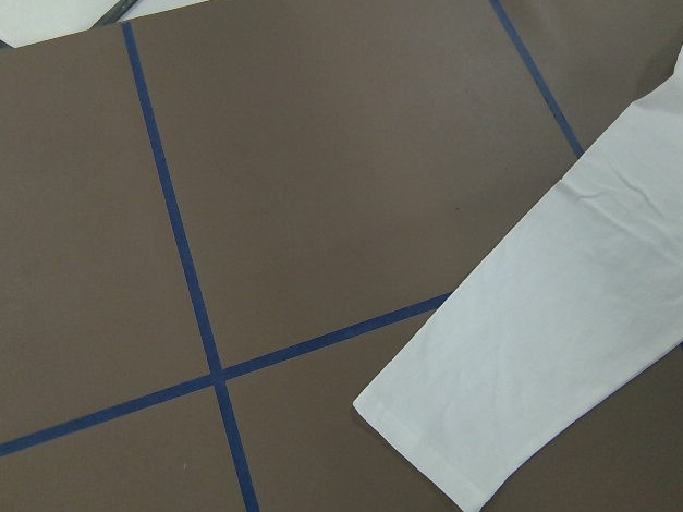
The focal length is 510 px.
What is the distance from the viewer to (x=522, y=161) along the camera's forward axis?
0.509m

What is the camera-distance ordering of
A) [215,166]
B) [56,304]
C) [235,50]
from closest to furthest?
1. [56,304]
2. [215,166]
3. [235,50]

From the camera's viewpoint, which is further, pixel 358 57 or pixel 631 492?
pixel 358 57

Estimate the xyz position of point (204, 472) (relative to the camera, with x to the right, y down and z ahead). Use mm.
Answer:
(-111, 174, 407)

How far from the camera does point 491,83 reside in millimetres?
539

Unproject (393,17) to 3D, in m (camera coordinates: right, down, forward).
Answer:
(0.058, -0.264, 0.564)

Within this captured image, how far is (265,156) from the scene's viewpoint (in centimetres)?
50.3

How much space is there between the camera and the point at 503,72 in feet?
1.785

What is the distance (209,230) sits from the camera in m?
0.475

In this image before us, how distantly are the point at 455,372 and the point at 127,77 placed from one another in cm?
44.0

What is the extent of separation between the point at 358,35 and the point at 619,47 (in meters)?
0.289

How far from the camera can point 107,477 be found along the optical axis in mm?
403

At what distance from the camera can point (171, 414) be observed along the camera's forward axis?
42.0 cm

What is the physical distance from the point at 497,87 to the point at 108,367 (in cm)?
46.7

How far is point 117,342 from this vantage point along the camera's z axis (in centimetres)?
43.9

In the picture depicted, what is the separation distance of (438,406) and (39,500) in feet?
1.078

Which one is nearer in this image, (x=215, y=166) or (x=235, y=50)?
(x=215, y=166)

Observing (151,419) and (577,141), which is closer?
(151,419)

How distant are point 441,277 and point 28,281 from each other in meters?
0.374

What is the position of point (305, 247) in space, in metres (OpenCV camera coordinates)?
(-0.034, -0.008, 0.472)

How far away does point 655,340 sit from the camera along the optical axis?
453 mm

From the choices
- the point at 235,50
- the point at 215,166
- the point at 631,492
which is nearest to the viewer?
the point at 631,492

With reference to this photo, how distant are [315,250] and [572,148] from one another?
11.11 inches
